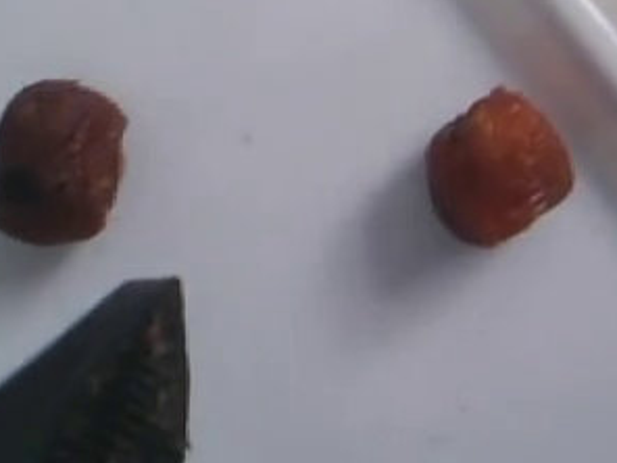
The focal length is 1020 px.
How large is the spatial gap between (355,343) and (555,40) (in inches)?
2.66

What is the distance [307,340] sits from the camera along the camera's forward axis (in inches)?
7.66

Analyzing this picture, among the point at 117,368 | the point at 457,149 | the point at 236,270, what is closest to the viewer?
the point at 117,368

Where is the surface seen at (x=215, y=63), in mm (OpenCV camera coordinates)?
(-17, -30, 187)

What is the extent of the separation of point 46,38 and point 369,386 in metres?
0.086

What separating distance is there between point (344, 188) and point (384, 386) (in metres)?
0.037

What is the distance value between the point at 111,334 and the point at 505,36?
0.108 meters

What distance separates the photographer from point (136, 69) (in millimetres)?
187

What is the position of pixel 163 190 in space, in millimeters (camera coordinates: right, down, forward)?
(-26, -8, 191)

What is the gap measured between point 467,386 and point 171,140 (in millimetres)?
71

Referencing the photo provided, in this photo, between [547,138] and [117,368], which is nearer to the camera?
[117,368]

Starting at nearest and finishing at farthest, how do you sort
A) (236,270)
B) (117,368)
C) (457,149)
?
1. (117,368)
2. (457,149)
3. (236,270)

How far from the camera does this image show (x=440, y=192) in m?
0.175

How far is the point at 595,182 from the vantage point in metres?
0.190

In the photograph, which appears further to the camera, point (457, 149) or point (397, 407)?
point (397, 407)

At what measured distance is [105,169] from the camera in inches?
6.88

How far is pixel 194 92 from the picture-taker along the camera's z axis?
0.188 meters

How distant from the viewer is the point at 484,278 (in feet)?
0.633

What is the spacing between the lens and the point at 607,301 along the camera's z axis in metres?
0.193

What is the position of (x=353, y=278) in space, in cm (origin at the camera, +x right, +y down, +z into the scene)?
(0.8, 0.9, 19.3)

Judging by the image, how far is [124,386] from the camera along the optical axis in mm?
101

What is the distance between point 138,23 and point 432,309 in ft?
0.246

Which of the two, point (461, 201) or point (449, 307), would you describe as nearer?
point (461, 201)
